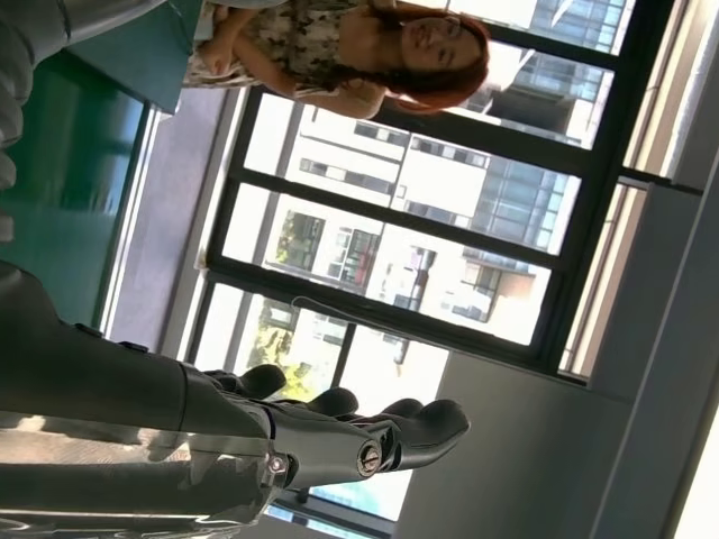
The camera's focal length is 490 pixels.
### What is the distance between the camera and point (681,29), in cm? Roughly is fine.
294 centimetres

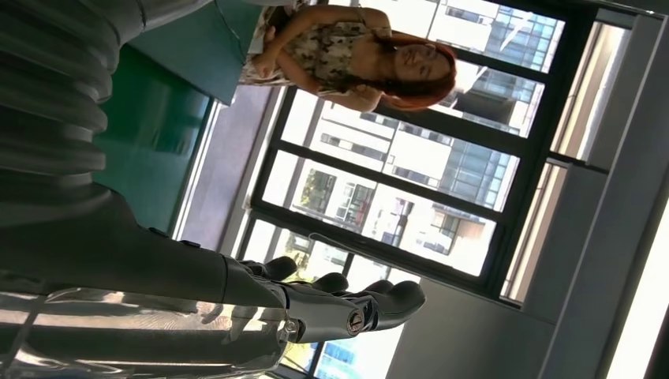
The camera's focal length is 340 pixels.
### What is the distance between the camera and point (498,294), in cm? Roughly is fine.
271 centimetres

